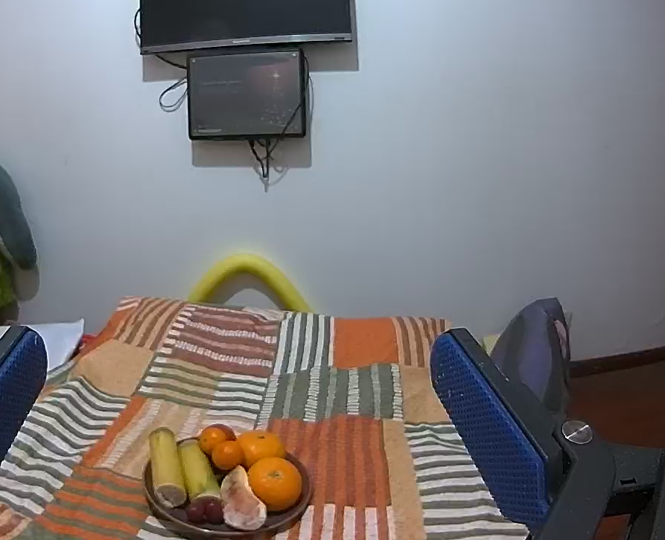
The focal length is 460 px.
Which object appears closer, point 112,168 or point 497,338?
point 112,168

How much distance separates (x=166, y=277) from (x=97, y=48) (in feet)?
2.991

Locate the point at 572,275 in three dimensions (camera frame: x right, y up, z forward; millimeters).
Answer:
(953, -52, 1646)

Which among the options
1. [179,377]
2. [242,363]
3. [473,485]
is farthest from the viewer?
[242,363]

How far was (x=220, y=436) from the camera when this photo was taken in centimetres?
51.5

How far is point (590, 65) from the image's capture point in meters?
1.421

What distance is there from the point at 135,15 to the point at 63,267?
1036 mm

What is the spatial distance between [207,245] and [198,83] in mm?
570

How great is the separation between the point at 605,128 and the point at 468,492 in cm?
153.2

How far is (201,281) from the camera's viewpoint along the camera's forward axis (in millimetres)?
1615

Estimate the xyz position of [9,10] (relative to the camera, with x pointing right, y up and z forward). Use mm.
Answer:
(-1293, 1055, 1317)

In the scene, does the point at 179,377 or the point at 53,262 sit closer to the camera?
the point at 179,377

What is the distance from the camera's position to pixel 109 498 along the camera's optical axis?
1.435ft

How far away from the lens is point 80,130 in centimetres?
147.2

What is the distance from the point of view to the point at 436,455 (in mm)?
569

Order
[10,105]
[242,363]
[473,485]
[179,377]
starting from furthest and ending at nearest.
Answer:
[10,105]
[242,363]
[179,377]
[473,485]

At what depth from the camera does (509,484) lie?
7.8 cm

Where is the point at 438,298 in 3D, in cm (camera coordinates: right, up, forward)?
(38.9, -11.0, 166.1)

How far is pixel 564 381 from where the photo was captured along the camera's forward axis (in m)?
1.462

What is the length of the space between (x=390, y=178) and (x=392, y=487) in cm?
117.5

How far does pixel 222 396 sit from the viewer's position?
70.0 cm

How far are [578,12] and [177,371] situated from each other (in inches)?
69.28

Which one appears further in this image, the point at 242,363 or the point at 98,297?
the point at 98,297
